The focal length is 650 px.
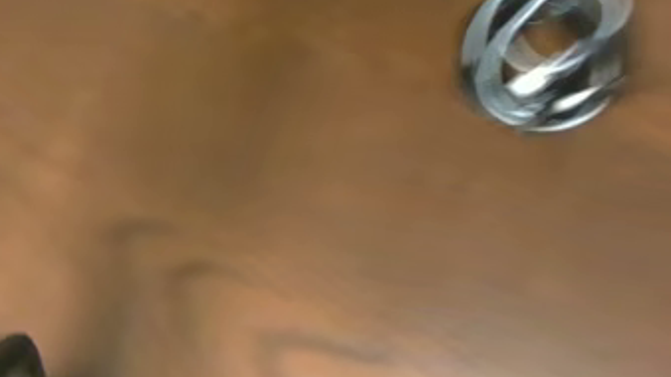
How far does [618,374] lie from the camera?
341 millimetres

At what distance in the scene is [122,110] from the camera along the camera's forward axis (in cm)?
63.3

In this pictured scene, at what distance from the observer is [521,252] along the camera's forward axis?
386mm

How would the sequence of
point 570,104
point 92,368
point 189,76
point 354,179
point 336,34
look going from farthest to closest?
point 189,76 → point 92,368 → point 336,34 → point 354,179 → point 570,104

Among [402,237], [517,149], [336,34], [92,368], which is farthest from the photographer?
[92,368]

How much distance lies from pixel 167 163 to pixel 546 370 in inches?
14.28

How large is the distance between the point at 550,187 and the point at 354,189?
0.139m

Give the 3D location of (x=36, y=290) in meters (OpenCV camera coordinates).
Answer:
(-0.283, 0.096, 0.622)

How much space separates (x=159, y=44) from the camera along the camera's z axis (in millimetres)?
632

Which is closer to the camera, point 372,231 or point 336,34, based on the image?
point 372,231

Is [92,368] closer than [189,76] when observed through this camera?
Yes

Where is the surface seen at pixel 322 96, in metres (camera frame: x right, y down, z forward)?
(-0.010, -0.073, 0.502)

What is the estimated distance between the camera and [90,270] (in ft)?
1.932

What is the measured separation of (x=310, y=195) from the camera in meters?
0.482

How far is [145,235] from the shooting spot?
564 mm

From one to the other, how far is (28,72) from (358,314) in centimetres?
53.2

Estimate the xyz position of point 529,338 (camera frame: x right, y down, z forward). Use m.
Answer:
(0.111, 0.085, 0.370)

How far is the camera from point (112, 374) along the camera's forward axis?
1.765 ft

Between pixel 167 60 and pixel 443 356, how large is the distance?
0.389 metres

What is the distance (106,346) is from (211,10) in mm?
314

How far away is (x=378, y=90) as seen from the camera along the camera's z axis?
1.560ft

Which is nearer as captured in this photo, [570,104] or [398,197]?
[570,104]

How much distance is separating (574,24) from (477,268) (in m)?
0.165
